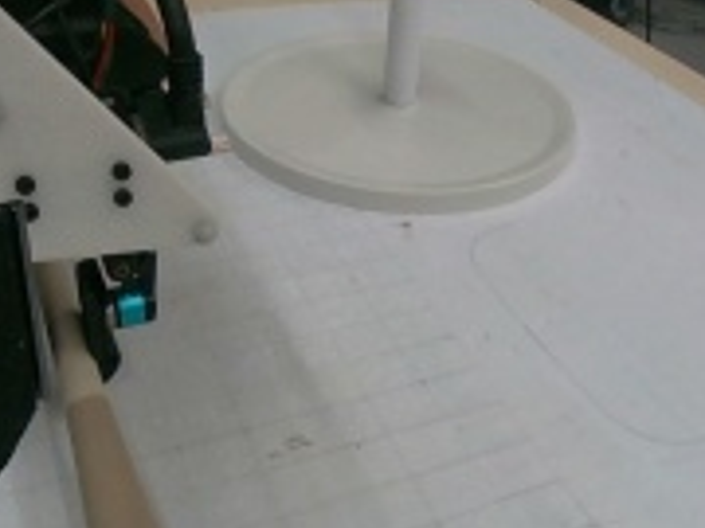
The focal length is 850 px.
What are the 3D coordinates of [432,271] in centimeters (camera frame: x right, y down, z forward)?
(3.6, 0.3, 38.8)

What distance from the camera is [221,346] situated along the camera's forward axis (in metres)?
0.342

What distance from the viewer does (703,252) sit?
1.359ft

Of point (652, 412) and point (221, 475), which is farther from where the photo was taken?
point (652, 412)

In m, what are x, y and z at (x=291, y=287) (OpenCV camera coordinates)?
(-0.026, 0.010, 0.374)

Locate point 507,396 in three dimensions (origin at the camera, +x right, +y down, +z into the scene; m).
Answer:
(0.059, 0.050, 0.329)

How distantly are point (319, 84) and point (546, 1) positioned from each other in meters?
0.292

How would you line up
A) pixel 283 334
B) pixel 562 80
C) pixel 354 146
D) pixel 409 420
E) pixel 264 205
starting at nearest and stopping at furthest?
pixel 409 420 < pixel 283 334 < pixel 264 205 < pixel 354 146 < pixel 562 80

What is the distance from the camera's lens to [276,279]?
14.89 inches

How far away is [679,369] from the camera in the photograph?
346mm

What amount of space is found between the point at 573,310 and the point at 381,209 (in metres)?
0.108

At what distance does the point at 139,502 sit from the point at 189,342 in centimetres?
9.5

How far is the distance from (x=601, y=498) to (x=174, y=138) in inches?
7.27

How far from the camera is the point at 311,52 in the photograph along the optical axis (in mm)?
550

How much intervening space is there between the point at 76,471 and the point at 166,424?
4.6 cm

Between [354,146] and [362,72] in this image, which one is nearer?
[354,146]

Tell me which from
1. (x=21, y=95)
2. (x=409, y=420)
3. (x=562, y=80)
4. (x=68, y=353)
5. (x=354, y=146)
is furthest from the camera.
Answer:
(x=562, y=80)

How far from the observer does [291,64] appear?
0.534 m

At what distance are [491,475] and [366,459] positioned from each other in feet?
0.142

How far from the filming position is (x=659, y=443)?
314mm

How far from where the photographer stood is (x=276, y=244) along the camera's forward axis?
1.311 feet

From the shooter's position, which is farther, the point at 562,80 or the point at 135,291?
the point at 562,80

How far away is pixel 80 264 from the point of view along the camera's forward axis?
0.297m
